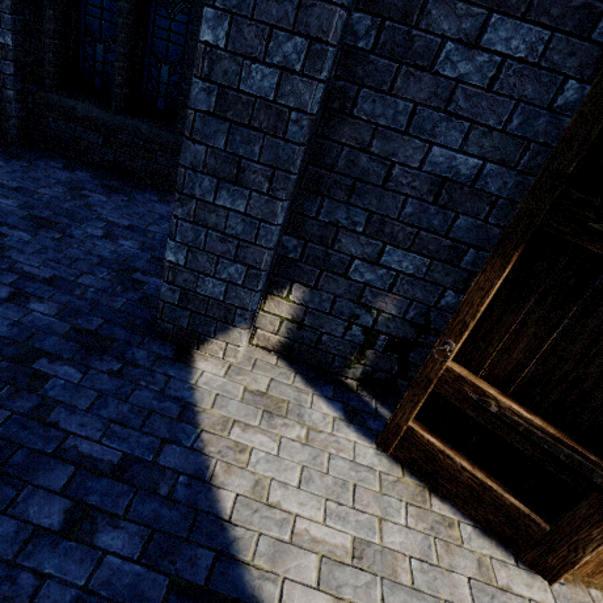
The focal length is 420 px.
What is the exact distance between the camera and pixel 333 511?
2727 mm

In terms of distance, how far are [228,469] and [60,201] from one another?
4.17 m

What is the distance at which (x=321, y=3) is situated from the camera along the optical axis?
2286mm

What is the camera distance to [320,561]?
2.44m

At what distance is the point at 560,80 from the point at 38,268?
4.33 m

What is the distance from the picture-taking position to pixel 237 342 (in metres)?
3.47

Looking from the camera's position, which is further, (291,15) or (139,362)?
(139,362)

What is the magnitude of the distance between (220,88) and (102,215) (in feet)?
10.5

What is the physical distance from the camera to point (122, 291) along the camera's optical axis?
3920mm

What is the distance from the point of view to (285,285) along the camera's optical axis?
3492mm

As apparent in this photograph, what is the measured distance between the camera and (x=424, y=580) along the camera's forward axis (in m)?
2.56

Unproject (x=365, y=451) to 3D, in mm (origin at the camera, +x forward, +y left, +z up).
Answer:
(3241, -471, -1138)

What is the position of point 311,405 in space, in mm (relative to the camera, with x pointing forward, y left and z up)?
(3463, -69, -853)

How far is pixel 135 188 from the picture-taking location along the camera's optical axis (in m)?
6.08

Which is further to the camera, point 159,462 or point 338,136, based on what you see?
point 338,136

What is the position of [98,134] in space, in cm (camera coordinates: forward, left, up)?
(605, 305, 251)

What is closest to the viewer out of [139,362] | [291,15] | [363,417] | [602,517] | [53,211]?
[291,15]

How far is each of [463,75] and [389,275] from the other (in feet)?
4.62

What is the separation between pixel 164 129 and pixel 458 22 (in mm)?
4514

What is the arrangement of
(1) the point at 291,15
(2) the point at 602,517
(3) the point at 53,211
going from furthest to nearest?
(3) the point at 53,211 > (2) the point at 602,517 > (1) the point at 291,15

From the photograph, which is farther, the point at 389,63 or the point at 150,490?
the point at 389,63

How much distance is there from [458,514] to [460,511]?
4 cm

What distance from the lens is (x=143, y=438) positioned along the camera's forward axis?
8.86 feet
